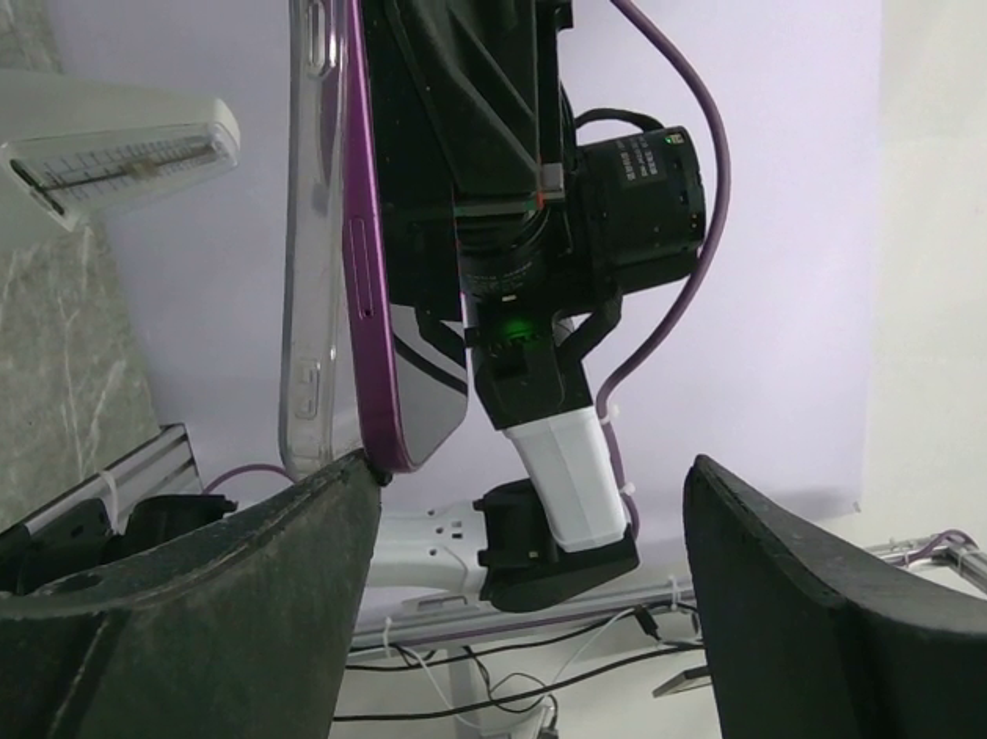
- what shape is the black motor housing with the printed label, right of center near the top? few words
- short cylinder
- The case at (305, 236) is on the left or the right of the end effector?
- Going by the photo, left.
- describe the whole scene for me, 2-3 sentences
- A wrist camera looks out between two dark gripper jaws at a black and white robot arm in front of a pale lavender surface. A purple-edged phone and a clear case stand upright near the other arm's gripper, with a white device bearing a printed scale at the left. Metal rails and loose cables run along the bottom, and there's a grey marbled surface on the left.
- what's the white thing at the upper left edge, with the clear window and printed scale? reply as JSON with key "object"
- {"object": "white device with a graduated scale, looks like a kitchen scale"}
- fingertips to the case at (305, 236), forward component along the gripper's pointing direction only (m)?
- The case at (305, 236) is 0.018 m ahead.
